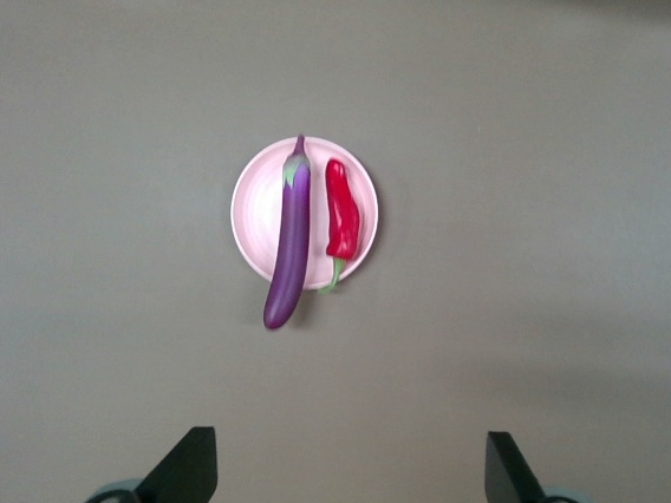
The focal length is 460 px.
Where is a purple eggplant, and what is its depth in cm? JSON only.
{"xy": [288, 276], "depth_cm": 57.7}
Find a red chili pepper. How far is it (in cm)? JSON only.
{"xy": [344, 209], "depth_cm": 58.8}
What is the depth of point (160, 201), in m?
0.64
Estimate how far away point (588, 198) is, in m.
0.61
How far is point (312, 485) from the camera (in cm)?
66.0
